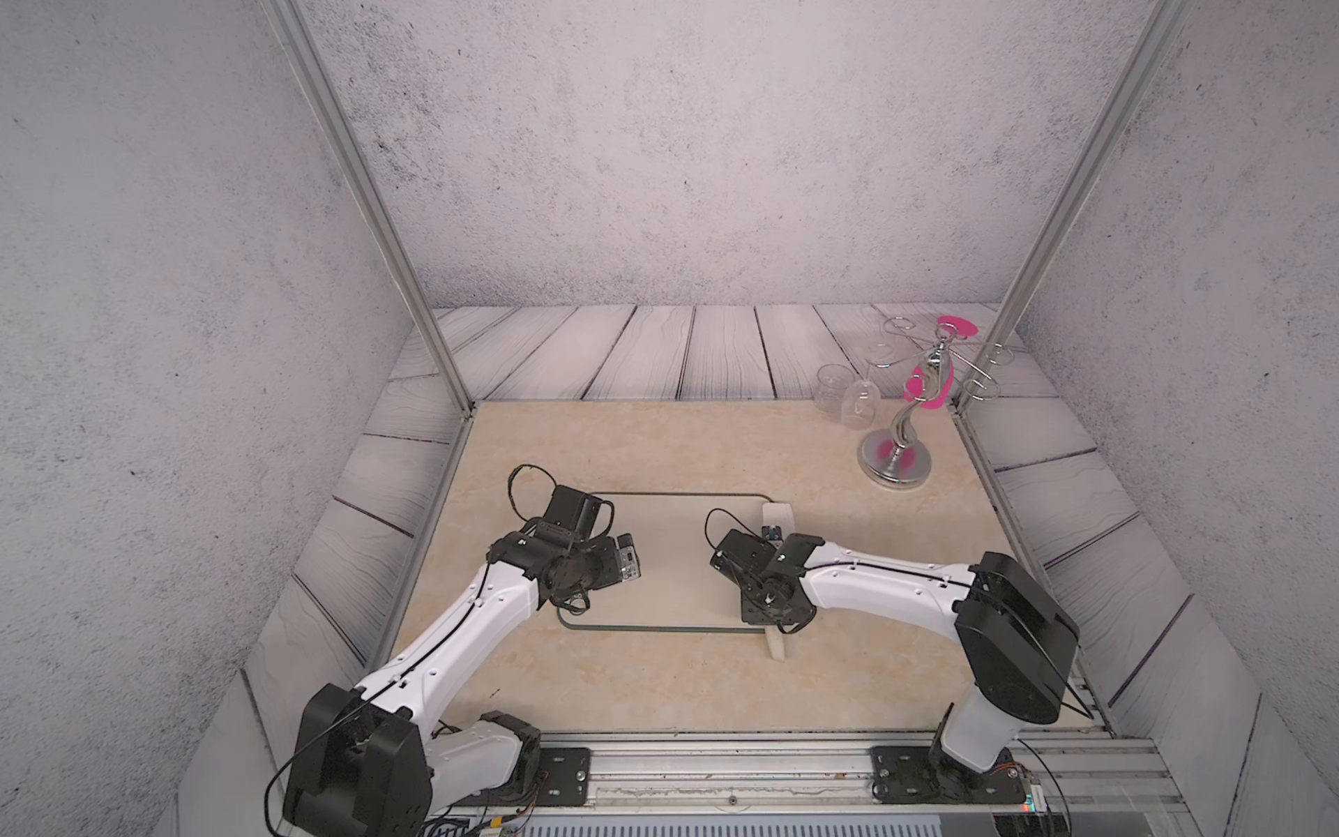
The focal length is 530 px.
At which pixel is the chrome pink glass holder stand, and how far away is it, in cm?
(887, 459), 111.8 cm
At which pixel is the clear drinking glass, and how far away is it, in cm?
(830, 379), 121.9 cm
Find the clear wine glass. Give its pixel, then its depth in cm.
(860, 400), 103.2 cm
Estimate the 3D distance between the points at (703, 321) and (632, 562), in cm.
56.3
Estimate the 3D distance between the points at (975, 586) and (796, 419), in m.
0.74
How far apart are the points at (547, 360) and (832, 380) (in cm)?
65.3
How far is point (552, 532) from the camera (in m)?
0.65
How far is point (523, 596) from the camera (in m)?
0.54
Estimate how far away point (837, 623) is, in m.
0.90
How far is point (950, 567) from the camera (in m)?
0.51
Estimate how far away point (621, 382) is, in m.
1.23
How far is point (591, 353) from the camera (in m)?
1.18
